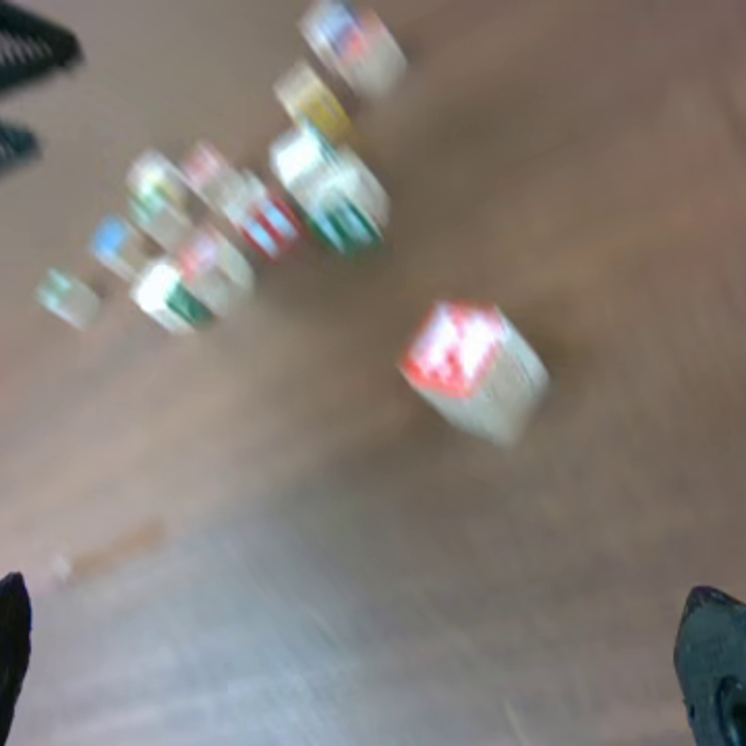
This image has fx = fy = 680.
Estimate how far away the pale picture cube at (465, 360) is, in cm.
23.0
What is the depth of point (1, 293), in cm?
71.1
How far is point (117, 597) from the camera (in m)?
0.32
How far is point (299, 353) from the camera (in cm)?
33.3
